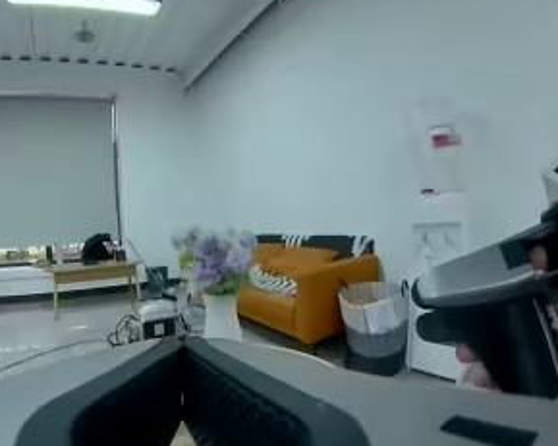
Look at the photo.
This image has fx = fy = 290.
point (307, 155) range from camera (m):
2.53
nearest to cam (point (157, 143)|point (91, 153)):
point (91, 153)
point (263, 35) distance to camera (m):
2.81
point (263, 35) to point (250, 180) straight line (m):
1.60
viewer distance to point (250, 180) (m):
3.18
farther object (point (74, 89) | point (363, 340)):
point (74, 89)
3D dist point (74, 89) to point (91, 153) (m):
0.85
